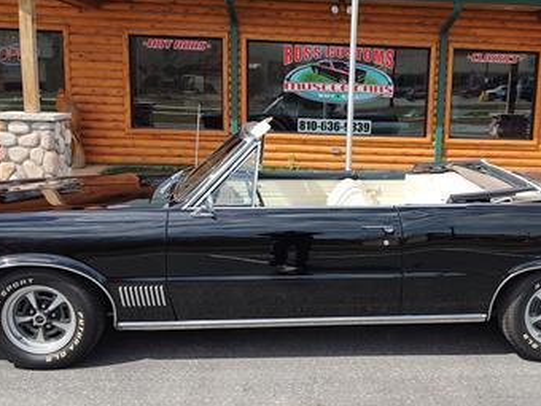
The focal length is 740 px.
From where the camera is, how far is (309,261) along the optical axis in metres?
4.47

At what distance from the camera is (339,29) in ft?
41.9

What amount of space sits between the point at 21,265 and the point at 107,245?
19.1 inches

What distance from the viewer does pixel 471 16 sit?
12.8 metres

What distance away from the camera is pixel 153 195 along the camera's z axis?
5.08m

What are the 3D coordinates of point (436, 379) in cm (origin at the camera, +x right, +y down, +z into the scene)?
(99, 105, 429)

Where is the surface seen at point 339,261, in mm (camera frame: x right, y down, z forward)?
(422, 359, 4464)

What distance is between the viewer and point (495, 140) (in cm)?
1312

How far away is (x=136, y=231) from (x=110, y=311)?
21.8 inches

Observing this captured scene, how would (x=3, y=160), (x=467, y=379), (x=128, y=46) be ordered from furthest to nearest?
(x=128, y=46) > (x=3, y=160) > (x=467, y=379)

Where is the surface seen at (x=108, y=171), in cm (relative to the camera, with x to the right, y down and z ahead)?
(-257, -50, 1228)

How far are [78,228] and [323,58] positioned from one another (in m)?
9.05

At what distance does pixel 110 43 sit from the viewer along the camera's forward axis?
13.1 metres

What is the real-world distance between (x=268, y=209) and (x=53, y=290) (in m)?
1.34

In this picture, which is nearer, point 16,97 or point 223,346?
point 223,346

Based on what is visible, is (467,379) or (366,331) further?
(366,331)

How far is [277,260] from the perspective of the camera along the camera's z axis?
14.6ft

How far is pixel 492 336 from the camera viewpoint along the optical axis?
16.5 ft

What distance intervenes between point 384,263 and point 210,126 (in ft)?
30.2

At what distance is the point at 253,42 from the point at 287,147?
1871 mm

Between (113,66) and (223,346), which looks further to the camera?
(113,66)

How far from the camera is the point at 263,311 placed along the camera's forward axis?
14.9 feet

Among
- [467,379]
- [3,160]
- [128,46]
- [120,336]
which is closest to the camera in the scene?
[467,379]
